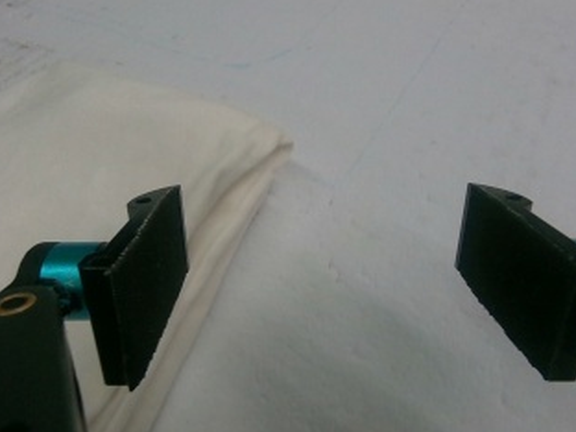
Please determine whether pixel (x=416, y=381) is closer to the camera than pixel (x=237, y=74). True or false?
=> true
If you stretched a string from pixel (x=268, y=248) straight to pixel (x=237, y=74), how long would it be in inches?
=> around 4.5 inches
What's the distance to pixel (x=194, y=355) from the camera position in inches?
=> around 5.1 inches
